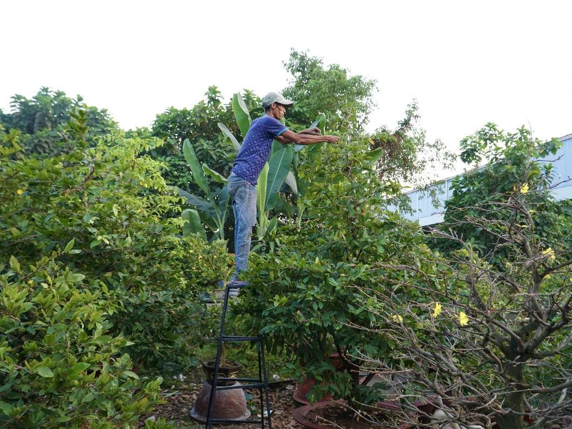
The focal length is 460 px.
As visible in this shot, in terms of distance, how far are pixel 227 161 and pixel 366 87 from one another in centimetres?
516

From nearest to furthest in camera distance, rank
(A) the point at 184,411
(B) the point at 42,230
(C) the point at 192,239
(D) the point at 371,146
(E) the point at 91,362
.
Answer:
(E) the point at 91,362 → (B) the point at 42,230 → (A) the point at 184,411 → (C) the point at 192,239 → (D) the point at 371,146

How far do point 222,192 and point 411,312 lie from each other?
8227 millimetres

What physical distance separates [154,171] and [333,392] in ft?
13.7

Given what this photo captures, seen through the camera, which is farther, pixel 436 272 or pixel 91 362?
pixel 436 272

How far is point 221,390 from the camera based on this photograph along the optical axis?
456 centimetres

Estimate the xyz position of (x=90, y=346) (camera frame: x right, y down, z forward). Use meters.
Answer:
(-0.95, 0.64, 2.27)

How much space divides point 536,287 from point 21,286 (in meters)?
2.77

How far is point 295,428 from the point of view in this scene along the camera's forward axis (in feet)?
14.5

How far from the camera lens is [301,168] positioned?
4.27 meters

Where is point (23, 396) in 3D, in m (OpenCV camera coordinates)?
(-1.17, 0.81, 2.07)

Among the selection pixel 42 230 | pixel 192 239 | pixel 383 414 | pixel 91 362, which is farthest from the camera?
pixel 192 239

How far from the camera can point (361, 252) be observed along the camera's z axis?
3836 mm

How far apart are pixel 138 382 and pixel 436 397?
158cm

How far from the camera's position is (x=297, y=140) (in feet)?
13.5

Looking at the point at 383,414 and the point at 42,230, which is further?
the point at 383,414

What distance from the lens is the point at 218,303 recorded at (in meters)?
5.48

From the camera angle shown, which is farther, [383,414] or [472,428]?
[383,414]

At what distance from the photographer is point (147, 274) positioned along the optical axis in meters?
3.81

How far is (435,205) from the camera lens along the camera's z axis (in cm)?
678

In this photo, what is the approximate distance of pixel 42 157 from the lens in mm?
3974

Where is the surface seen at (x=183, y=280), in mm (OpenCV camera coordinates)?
(-899, 581, 4084)

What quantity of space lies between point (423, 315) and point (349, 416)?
1268mm
